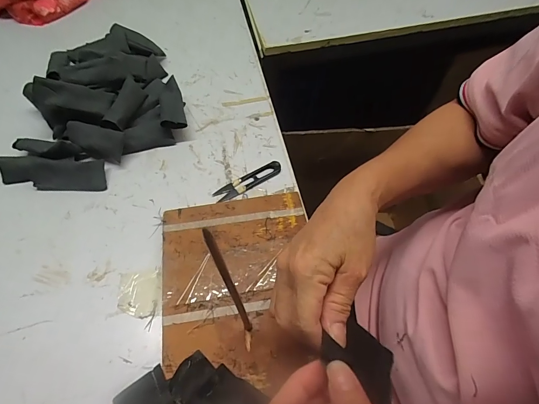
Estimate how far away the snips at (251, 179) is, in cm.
43.8
